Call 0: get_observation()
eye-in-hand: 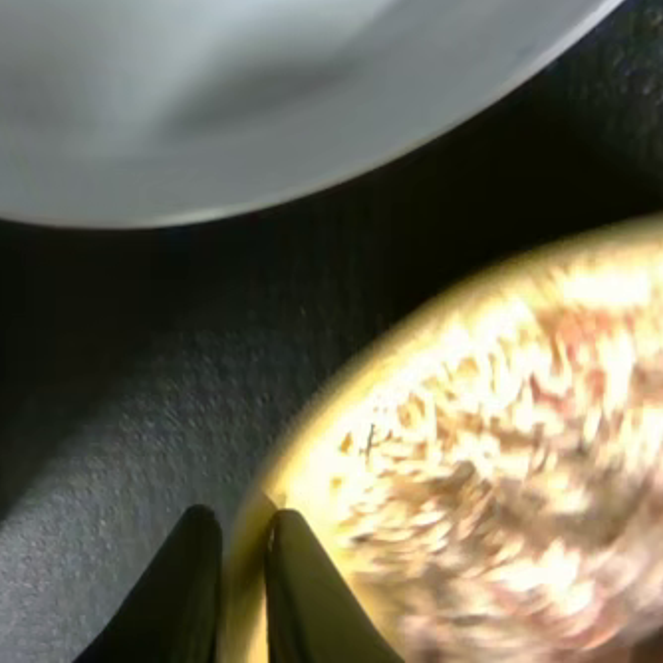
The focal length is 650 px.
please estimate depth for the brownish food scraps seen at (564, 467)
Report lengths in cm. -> 10.4
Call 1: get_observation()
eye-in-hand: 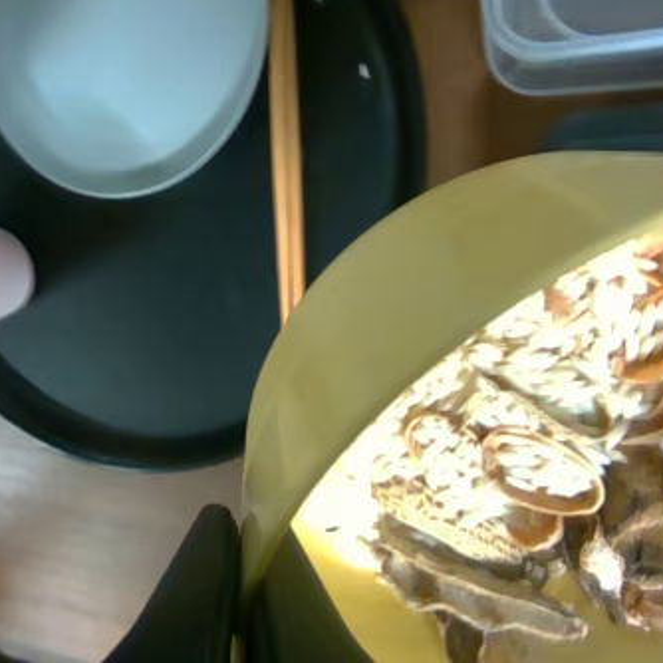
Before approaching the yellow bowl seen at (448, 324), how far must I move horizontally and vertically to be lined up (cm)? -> right by 2.3, up by 4.0
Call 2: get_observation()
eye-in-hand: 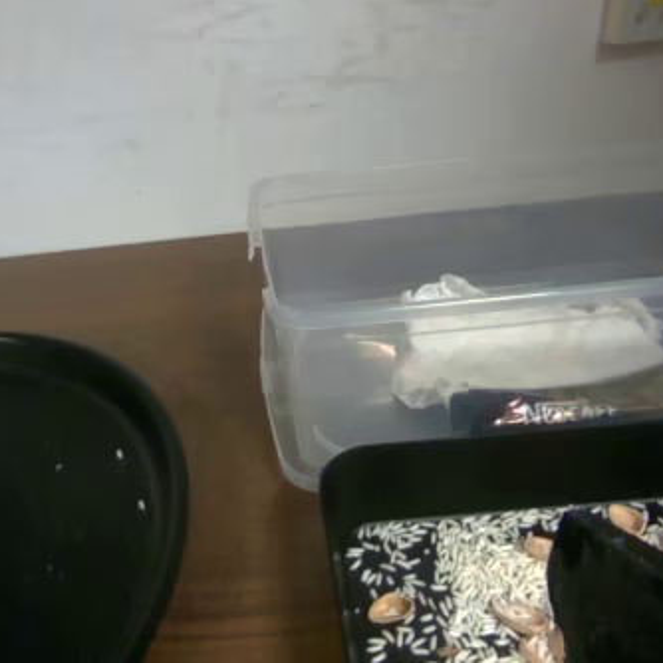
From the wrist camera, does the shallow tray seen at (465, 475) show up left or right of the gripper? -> right
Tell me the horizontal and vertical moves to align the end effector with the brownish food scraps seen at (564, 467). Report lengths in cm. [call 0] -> right by 5.3, up by 0.4
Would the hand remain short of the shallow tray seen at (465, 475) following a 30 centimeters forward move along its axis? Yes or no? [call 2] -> No
